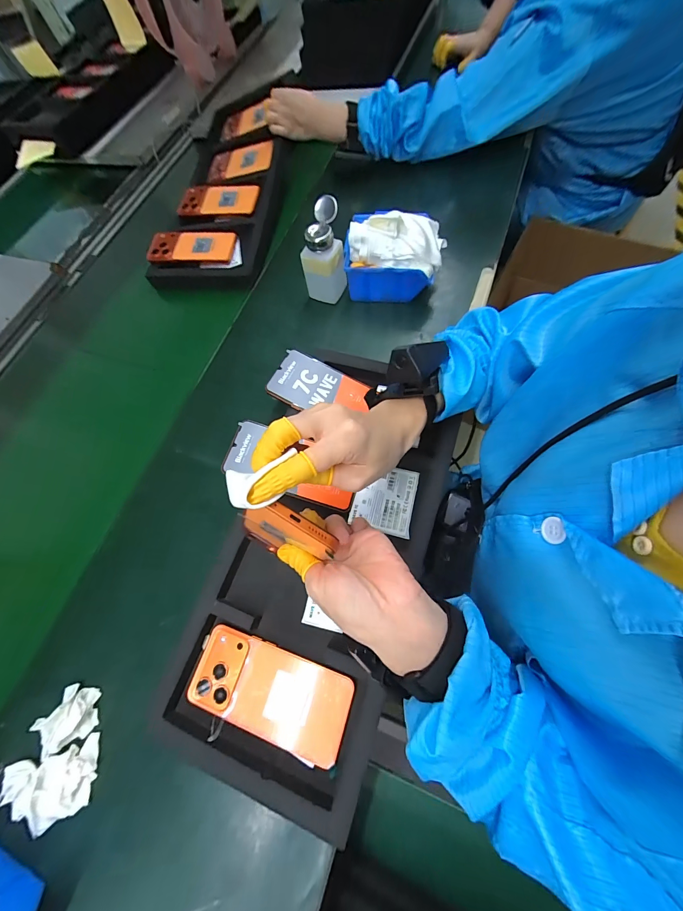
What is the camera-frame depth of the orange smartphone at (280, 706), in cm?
34.2
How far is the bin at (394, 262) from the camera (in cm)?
51.6
